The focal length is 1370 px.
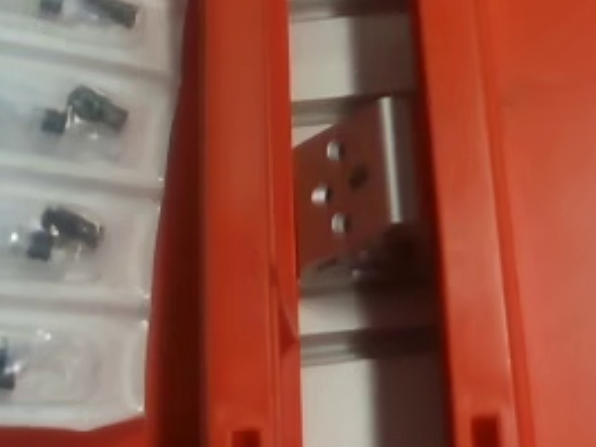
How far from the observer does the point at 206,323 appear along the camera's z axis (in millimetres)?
348

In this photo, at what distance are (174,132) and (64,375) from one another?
81 millimetres

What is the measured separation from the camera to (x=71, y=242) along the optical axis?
0.416 metres

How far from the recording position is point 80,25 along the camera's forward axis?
434mm

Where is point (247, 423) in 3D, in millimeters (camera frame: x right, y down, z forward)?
(-11, 47, 334)

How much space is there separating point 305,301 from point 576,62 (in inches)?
4.68

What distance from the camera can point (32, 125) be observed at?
41.9 cm

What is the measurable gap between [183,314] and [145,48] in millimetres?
85

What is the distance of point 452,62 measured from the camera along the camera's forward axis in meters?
0.366

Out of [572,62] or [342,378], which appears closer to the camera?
[342,378]

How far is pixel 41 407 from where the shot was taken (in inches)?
15.82

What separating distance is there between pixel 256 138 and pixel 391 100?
2.09 inches

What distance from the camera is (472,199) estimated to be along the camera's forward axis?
1.146ft

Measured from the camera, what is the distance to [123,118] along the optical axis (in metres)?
0.428

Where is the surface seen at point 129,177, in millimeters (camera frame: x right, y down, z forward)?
(-50, -14, 426)

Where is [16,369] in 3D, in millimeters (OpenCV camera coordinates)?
(-77, 40, 403)

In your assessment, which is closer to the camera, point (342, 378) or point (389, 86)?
point (342, 378)

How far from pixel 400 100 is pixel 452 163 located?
53 millimetres

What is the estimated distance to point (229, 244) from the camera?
0.355 metres
